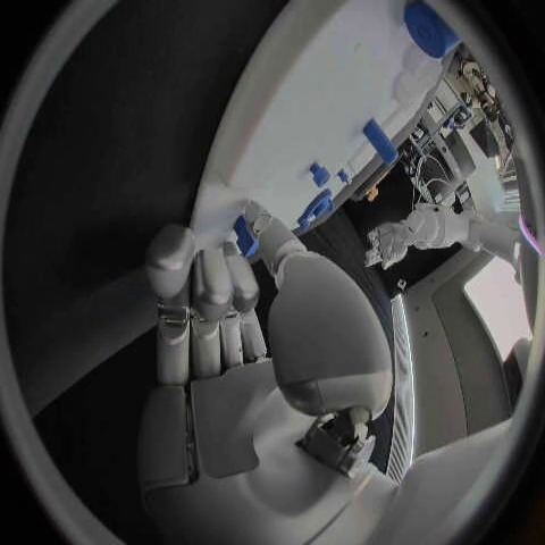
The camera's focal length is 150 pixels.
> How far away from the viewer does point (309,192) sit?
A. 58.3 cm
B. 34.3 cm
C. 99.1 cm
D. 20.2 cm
D
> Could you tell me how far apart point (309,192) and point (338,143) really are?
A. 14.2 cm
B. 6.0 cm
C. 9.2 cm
C
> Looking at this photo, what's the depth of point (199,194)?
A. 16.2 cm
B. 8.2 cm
B
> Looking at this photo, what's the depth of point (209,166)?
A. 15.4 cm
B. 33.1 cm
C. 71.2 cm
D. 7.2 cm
D
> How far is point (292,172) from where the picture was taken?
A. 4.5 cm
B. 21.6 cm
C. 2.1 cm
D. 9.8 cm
D
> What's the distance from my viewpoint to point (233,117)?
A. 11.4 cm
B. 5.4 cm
B
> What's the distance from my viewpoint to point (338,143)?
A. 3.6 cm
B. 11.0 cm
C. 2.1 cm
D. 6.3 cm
B
